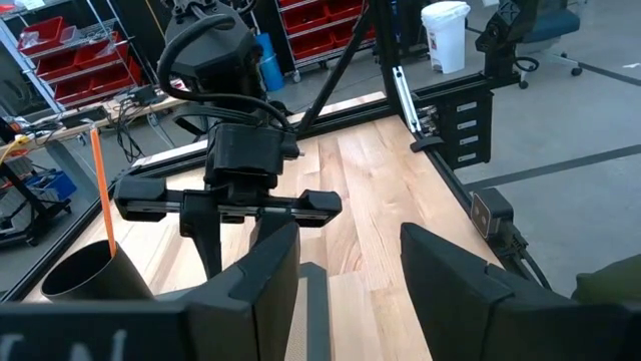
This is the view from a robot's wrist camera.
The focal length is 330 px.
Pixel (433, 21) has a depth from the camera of 125.3 in.
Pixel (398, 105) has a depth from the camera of 29.3 in.
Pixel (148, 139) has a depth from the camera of 132.3 in.
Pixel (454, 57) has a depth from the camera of 130.3 in.
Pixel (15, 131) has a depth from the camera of 88.9 in.
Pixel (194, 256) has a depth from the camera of 20.6 in.
